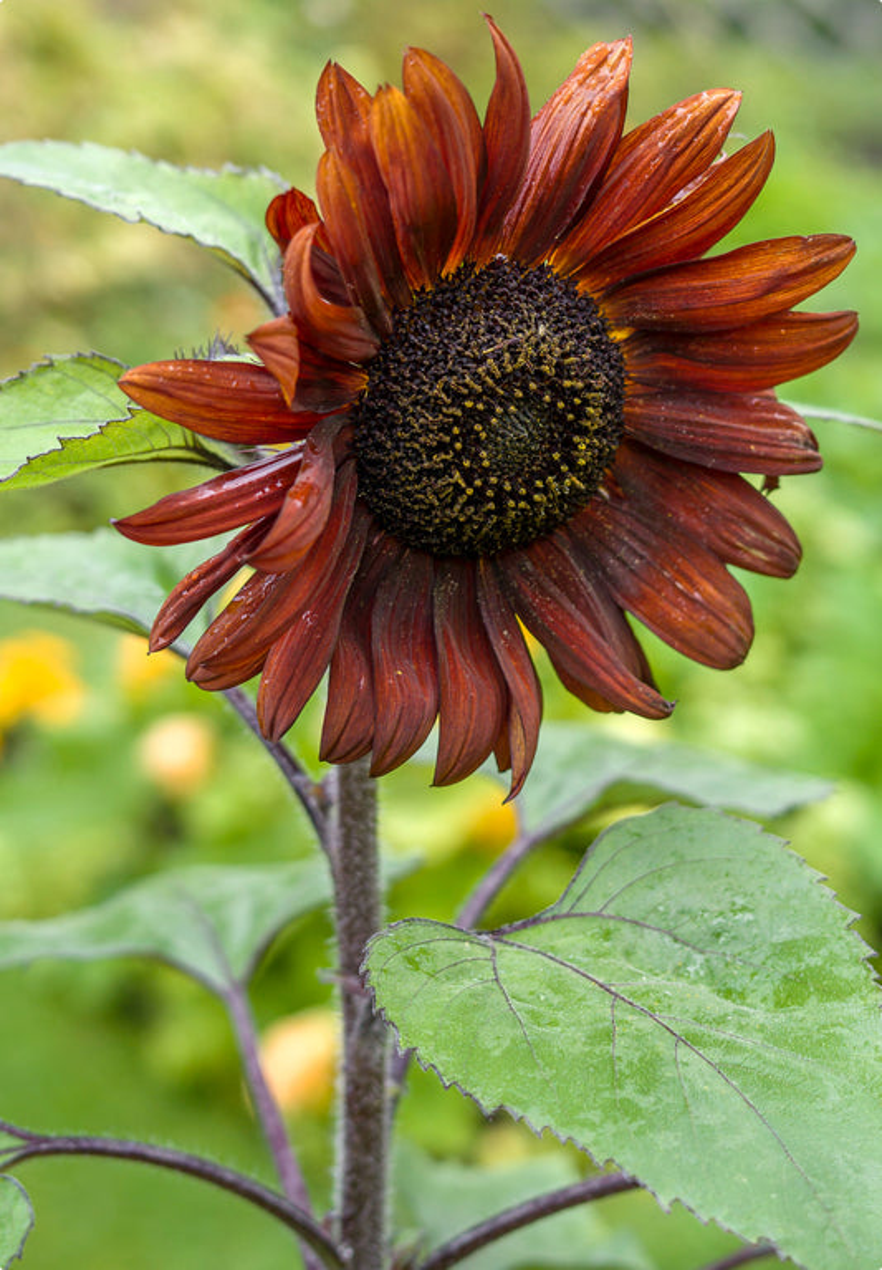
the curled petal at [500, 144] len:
5 cm
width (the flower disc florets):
6 cm
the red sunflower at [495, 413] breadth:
15 cm
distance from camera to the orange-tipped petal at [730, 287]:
36 cm
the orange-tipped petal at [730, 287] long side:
5 cm
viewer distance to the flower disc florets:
36 cm
